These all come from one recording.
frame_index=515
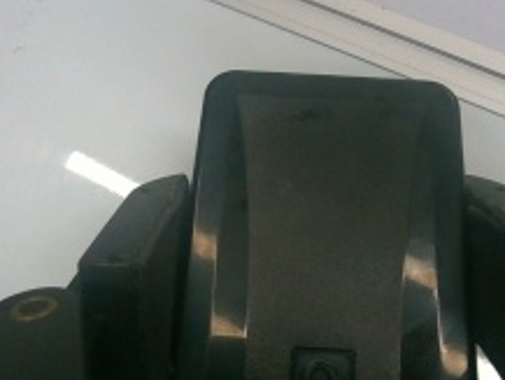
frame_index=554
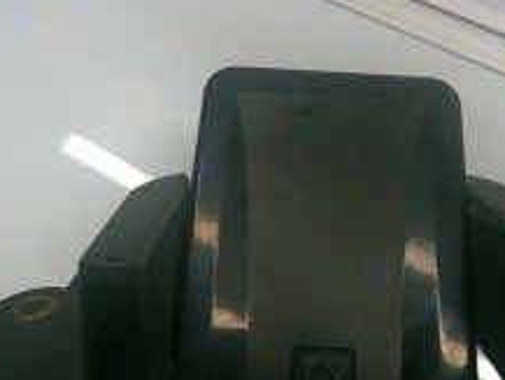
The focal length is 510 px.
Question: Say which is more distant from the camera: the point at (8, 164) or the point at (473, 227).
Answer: the point at (8, 164)

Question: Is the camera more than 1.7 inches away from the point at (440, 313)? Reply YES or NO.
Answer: YES

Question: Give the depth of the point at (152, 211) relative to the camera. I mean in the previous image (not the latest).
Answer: 3.3 inches

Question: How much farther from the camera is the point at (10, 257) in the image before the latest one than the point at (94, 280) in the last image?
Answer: 1.9 inches

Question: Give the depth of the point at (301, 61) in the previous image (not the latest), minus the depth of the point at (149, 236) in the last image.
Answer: 2.3 inches

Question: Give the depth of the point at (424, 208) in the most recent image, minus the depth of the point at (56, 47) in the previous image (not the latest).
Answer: -2.2 inches

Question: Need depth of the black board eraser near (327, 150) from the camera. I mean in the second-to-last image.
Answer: 3.5 inches

